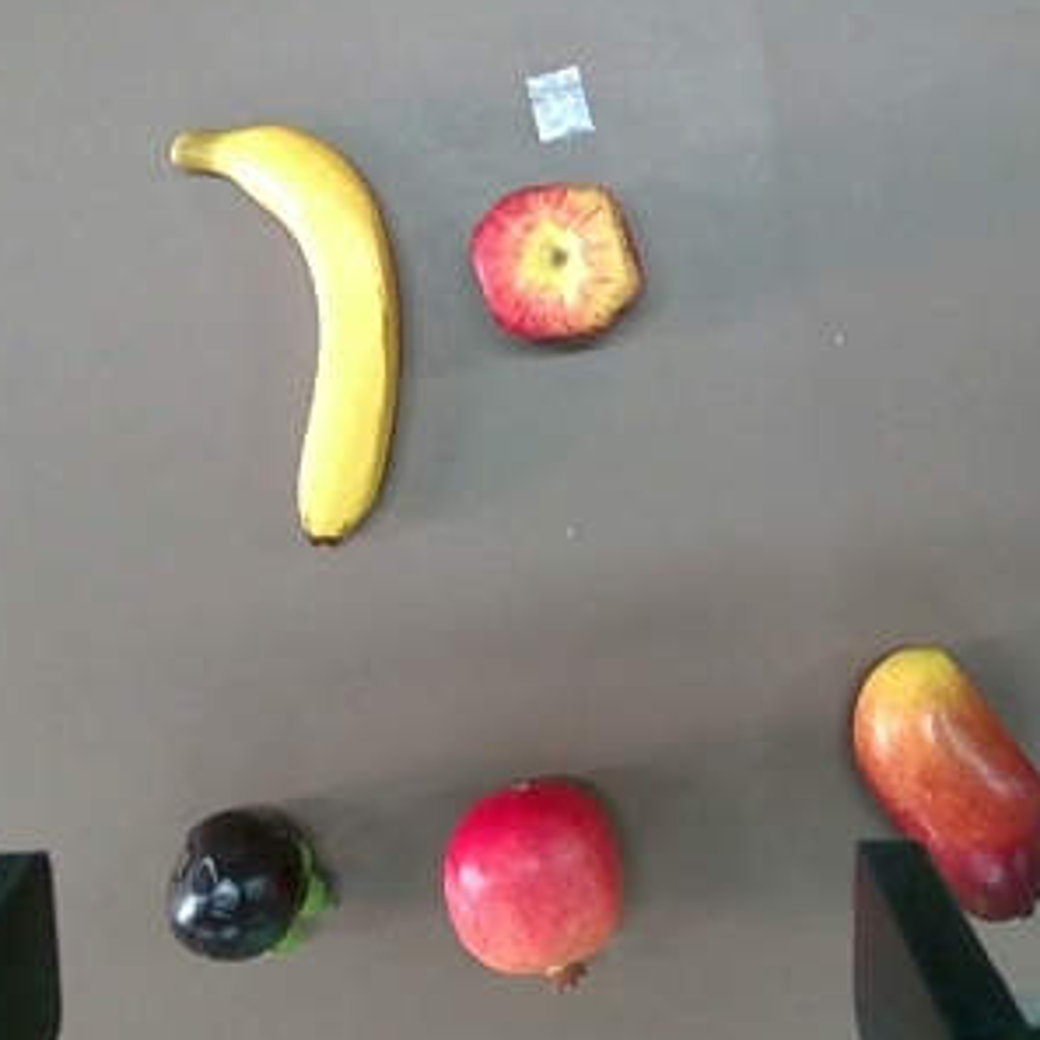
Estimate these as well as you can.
[request] Should a rope on the banana at x=302, y=183 be pulled rightwards to centre it in the frame?
[reply] yes
[request] A box must be placed so both the banana at x=302, y=183 and the apple at x=551, y=246 are to its left in the image. Which one should it sit just beside, the apple at x=551, y=246 or the banana at x=302, y=183?
[reply] the apple
